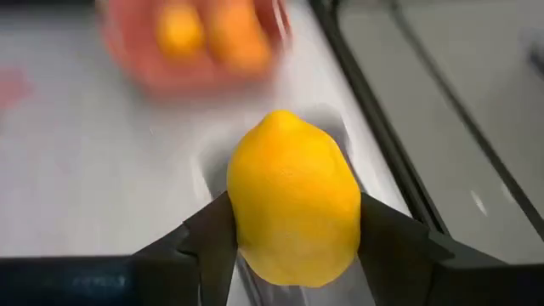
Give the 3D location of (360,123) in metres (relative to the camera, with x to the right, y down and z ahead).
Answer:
(0.118, -0.041, 0.370)

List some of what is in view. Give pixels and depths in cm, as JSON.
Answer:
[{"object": "yellow lemon", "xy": [293, 197], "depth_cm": 8.8}]

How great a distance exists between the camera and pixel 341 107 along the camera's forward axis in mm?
379

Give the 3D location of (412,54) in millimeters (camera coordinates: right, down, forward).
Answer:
(819, -582, 1602)

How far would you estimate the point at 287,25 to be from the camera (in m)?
0.34

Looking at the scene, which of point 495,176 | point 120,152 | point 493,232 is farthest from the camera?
point 495,176

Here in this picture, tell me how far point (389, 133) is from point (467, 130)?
1333mm

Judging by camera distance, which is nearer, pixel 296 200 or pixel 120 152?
pixel 296 200

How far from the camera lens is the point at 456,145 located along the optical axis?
4.402 feet

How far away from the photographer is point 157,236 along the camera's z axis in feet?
0.92

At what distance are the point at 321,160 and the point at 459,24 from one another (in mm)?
2186

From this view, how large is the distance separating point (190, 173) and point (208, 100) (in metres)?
0.10

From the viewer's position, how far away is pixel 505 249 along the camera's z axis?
1.13 meters

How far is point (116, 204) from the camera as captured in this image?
29.0 cm

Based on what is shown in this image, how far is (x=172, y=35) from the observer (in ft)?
1.12

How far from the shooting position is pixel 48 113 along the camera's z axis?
1.084ft

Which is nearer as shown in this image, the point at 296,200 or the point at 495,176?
the point at 296,200

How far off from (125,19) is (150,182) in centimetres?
19.9
